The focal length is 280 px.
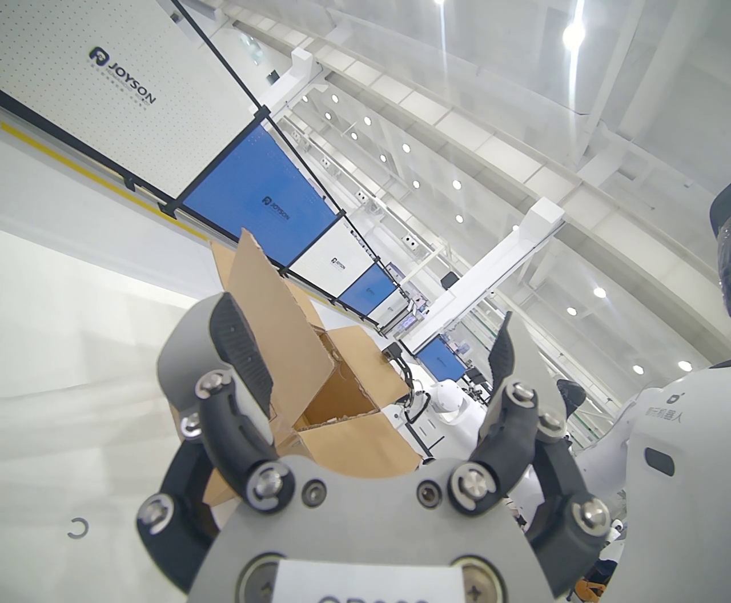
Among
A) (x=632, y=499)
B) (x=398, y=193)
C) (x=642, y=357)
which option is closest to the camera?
(x=632, y=499)

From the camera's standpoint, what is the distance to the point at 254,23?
6.552 metres

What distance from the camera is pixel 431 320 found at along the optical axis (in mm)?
5813

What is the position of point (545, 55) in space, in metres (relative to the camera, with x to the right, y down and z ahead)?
(2.645, -3.793, 3.849)

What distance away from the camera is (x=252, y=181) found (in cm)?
252.3

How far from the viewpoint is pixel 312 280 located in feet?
13.439

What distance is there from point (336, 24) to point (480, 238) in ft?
19.930

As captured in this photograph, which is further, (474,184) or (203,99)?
(474,184)

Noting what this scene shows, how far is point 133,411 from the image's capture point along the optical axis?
0.336 metres

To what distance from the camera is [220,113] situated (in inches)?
77.84

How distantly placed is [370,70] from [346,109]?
117.5 centimetres

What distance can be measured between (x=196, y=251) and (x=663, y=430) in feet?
8.721

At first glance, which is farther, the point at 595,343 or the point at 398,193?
the point at 398,193

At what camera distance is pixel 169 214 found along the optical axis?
2.218 meters

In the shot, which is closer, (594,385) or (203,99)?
(203,99)

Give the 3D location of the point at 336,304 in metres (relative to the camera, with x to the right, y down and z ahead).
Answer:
(-0.643, 0.034, 4.917)

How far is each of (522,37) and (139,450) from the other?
242.10 inches

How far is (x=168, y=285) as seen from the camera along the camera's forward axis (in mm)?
1615

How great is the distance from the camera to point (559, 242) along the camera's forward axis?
529.6 cm

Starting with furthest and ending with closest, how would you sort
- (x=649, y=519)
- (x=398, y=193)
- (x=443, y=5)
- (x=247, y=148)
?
1. (x=398, y=193)
2. (x=443, y=5)
3. (x=247, y=148)
4. (x=649, y=519)

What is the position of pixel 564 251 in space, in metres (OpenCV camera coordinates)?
(3.854, -1.016, 5.368)

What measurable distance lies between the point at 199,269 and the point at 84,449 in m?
2.073

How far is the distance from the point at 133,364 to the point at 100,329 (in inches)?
2.77
